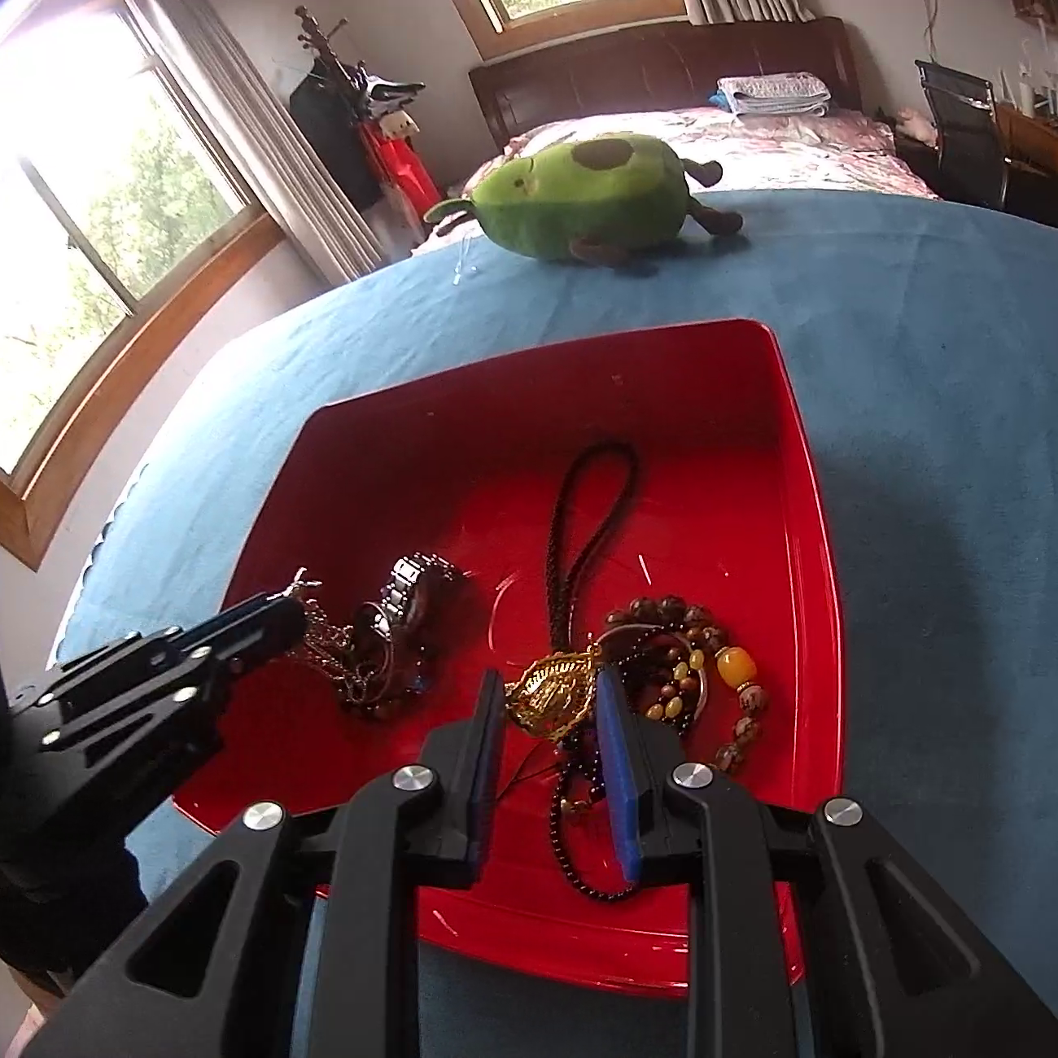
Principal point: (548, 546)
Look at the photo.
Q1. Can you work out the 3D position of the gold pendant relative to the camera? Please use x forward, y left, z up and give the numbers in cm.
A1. (12.5, -0.1, -3.7)

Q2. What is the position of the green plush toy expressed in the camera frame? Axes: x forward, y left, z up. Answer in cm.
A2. (30.3, -3.9, 26.3)

